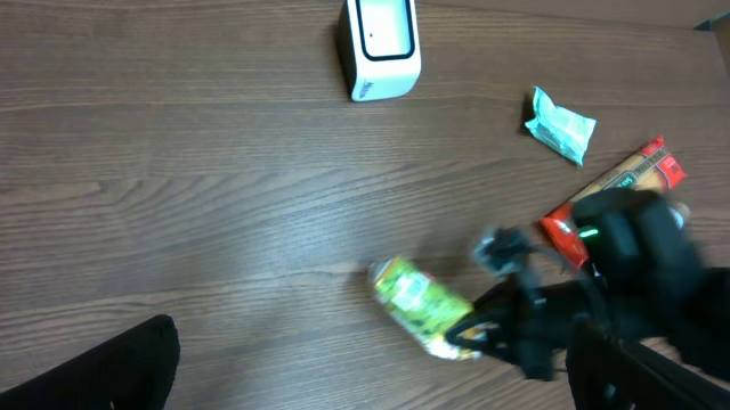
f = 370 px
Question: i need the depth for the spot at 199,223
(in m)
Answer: 0.413 metres

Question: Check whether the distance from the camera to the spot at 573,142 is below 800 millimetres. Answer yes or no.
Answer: yes

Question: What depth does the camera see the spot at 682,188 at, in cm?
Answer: 66.4 centimetres

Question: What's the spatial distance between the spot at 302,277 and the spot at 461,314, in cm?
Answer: 18.3 centimetres

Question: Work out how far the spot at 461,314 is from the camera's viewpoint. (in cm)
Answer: 38.5 centimetres

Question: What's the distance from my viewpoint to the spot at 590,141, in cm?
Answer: 61.9 centimetres

